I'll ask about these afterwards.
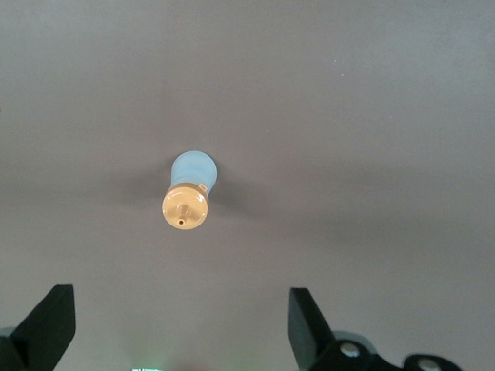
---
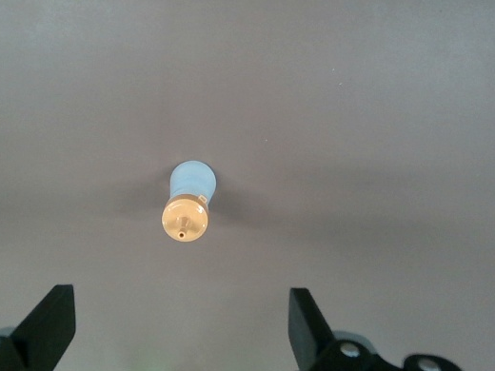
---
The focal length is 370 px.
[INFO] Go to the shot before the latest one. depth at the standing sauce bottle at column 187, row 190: 420 millimeters
